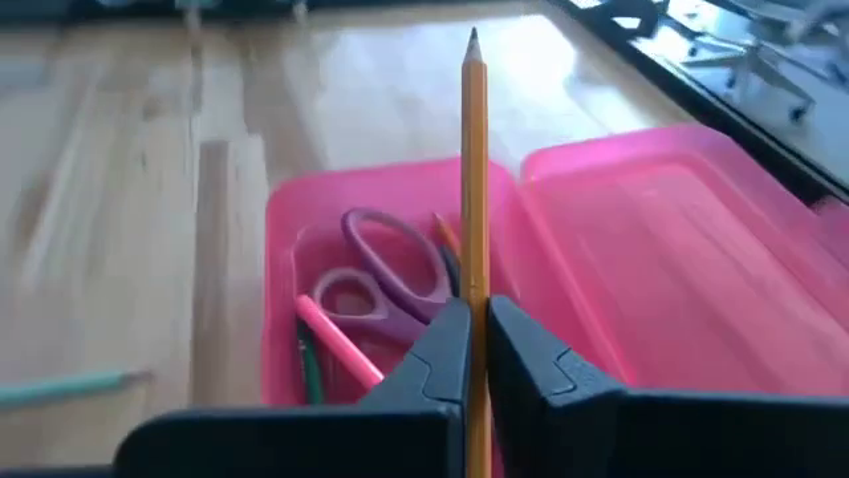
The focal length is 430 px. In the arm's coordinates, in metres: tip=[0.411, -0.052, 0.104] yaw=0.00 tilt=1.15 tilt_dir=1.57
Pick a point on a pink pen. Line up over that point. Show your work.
Pink pen: at (337, 337)
Going straight down, the gripper lands at: (473, 314)
Error right in the image ≈ -0.053 m
Error up in the image ≈ 0.048 m (measured parallel to the ground, though from here the point appears below the landing spot)
Image right, in the arm's axes = (cos(yaw), sin(yaw)) = (cos(0.00), sin(0.00)) = (1.000, 0.000)
Image up, in the arm's axes = (-sin(yaw), cos(yaw)) = (0.000, 1.000)
Move = error right · image right + error up · image up = -0.053 · (1.000, 0.000) + 0.048 · (0.000, 1.000) = (-0.053, 0.048) m
New position = tip + move = (0.411, -0.052) + (-0.053, 0.048) = (0.358, -0.004) m
Length of the move = √((-0.053)² + 0.048²) = 0.072 m
Lined up before moving (within 0.02 m)? 0.072 ≥ 0.02, so no
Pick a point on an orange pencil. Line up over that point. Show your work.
Orange pencil: at (474, 173)
Going straight down, the gripper lands at: (473, 314)
Error right in the image ≈ 0.000 m
Error up in the image ≈ 0.026 m
Image right, in the arm's axes = (cos(yaw), sin(yaw)) = (cos(0.00), sin(0.00)) = (1.000, 0.000)
Image up, in the arm's axes = (-sin(yaw), cos(yaw)) = (0.000, 1.000)
Move = error right · image right + error up · image up = 0.000 · (1.000, 0.000) + 0.026 · (0.000, 1.000) = (0.000, 0.026) m
New position = tip + move = (0.411, -0.052) + (0.000, 0.026) = (0.411, -0.026) m
Length of the move = √(0.000² + 0.026²) = 0.026 m
Lined up before moving (within 0.02 m)? 0.026 ≥ 0.02, so no
